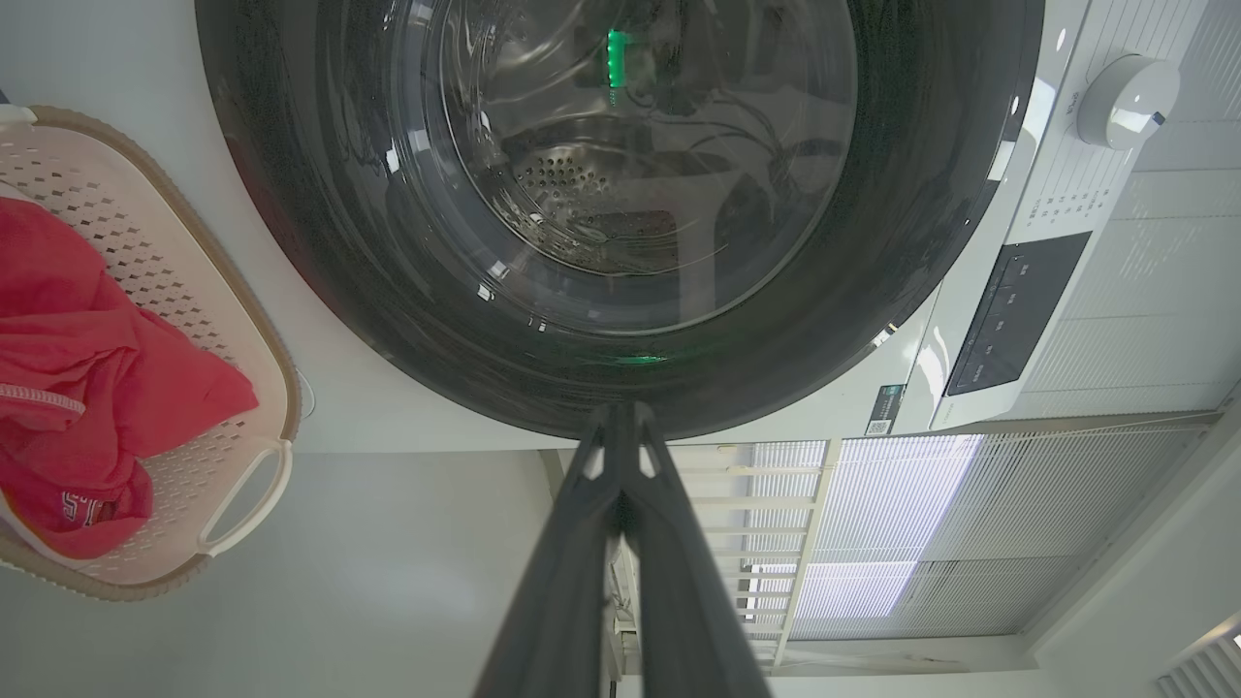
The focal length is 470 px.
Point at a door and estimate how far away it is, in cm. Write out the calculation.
Position in the image: (290, 195)
Edge pixels: (264, 219), (969, 219)
Size in pixels = 969 − 264 = 705 px
Real size ≈ 48.0 cm
Depth = focal length × real size / size in pixels = 470 × 48.0 / 705 = 32.0 cm
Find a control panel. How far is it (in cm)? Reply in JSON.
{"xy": [1018, 309], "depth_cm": 39.8}
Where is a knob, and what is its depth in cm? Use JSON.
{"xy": [1125, 96], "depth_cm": 28.8}
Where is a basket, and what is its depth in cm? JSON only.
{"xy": [270, 388], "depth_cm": 42.0}
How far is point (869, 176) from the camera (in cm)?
30.7
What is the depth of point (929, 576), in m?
2.121
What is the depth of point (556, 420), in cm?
41.0
